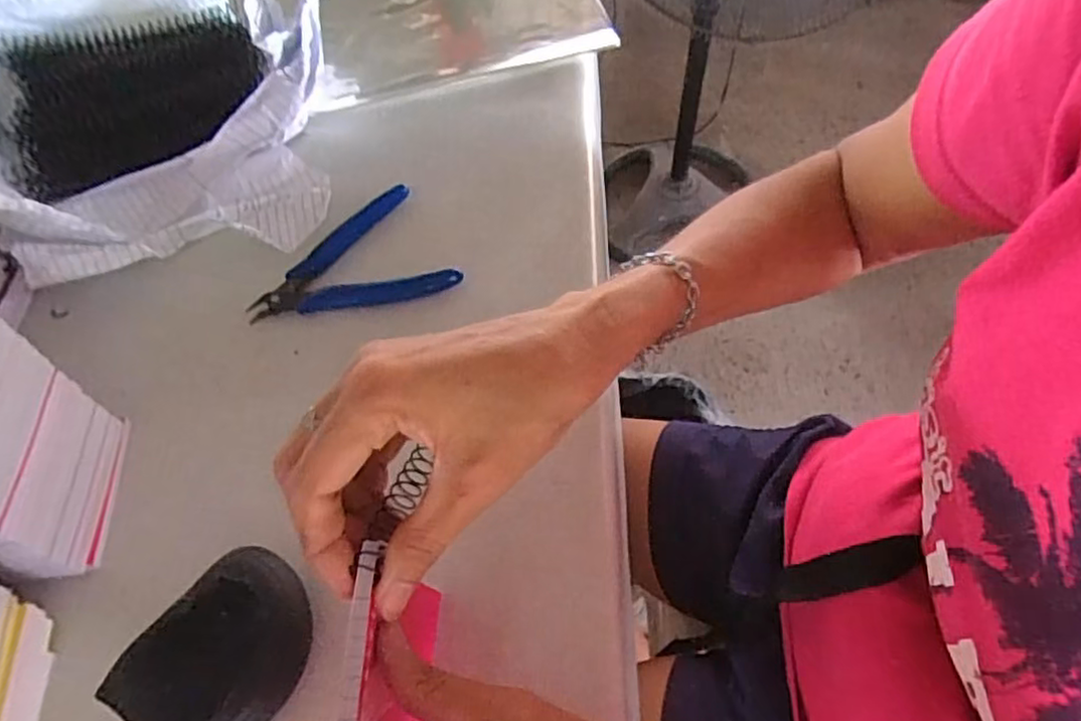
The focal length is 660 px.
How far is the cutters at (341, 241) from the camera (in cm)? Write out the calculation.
Edges: (249, 311), (462, 274)
Actual size ≈ 13.5 cm
Size in pixels = √((462 - 249)² + (311 - 274)²) = 216 px
Depth = focal length × actual size / size in pixels = 660 × 13.5 / 216 = 41.2 cm
